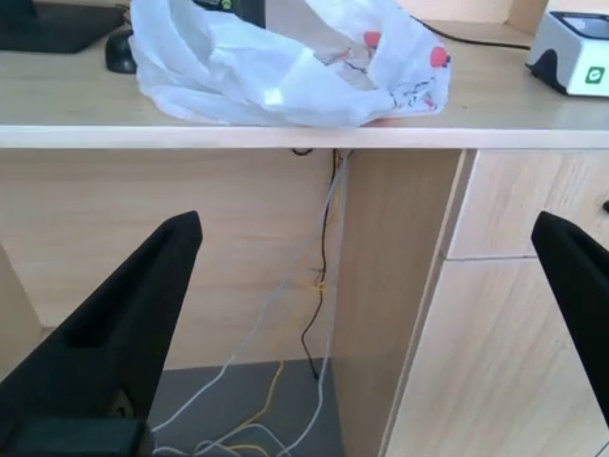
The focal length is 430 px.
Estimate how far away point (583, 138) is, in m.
0.39
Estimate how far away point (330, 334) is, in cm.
118.8
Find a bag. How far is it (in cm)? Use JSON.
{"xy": [287, 64], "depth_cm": 25.4}
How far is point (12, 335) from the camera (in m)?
0.95
